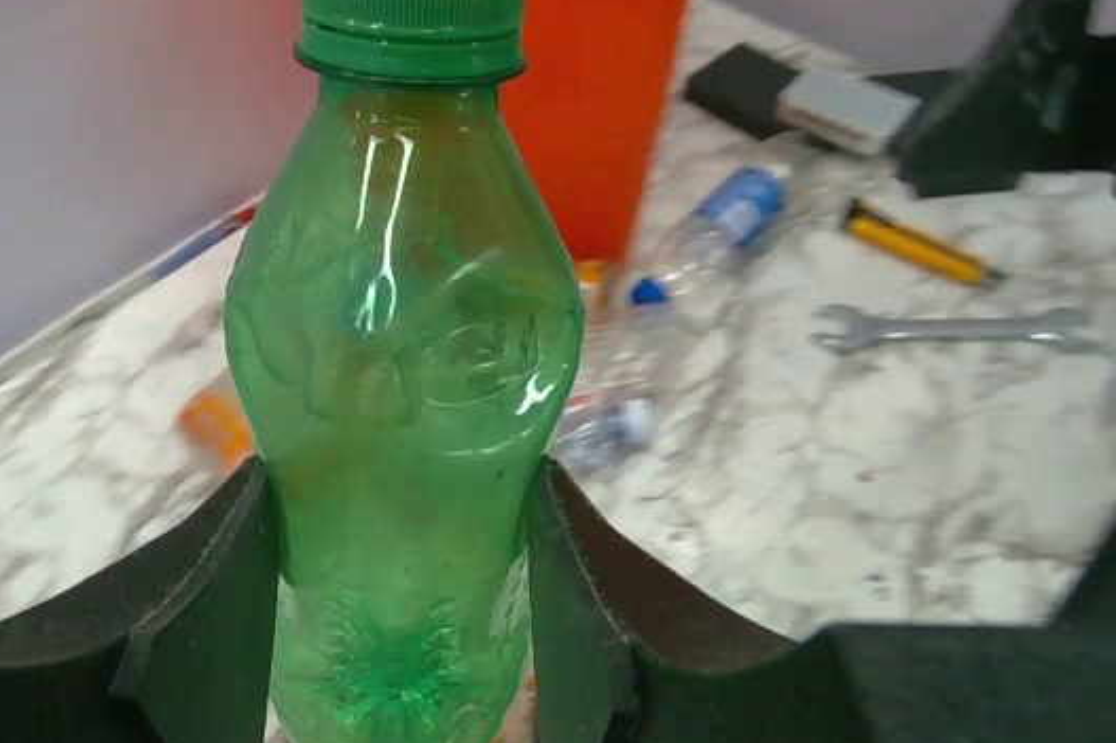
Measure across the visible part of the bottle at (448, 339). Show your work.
Physical size: about 5.5 cm
Endpoints: (228, 331), (579, 345)
Apparent size = sqrt((579 - 228)^2 + (345 - 331)^2) = 351 px
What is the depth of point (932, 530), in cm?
58.6
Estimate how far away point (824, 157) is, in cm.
81.6
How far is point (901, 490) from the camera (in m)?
0.605
